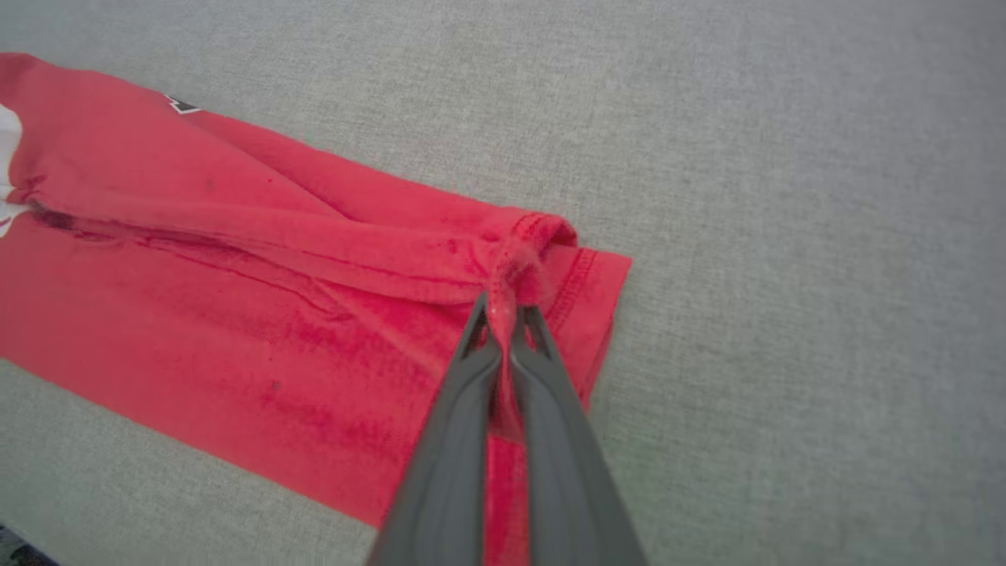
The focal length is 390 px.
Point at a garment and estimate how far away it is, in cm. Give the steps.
Pixel: (242, 280)
Endpoints: (223, 457), (318, 151)
Apparent size = sqrt((318 - 223)**2 + (457 - 151)**2) = 320 px
Physical size ~ 13.9 cm
Distance from the camera = focal length * physical size / apparent size = 390 * 13.9 / 320 = 16.9 cm
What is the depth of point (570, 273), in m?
0.147
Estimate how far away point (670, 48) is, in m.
0.194
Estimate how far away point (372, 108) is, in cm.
19.7
